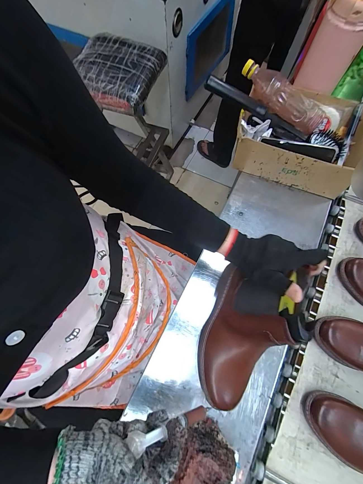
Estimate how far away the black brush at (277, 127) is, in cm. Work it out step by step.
Opposite edges: (205, 88), (344, 153)
Actual size across the line of sight ~ 35.6 cm
Size in the image = sqrt((344 - 205)**2 + (153 - 88)**2) = 153 px
Focal length ~ 220 px
Depth = focal length * actual size / size in the image = 220 * 35.6 / 153 = 51.2 cm
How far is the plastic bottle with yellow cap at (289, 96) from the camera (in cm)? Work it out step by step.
Opposite edges: (242, 69), (335, 130)
Actual size across the line of sight ~ 26.4 cm
Size in the image = sqrt((335 - 242)**2 + (130 - 69)**2) = 111 px
Depth = focal length * actual size / size in the image = 220 * 26.4 / 111 = 52.3 cm
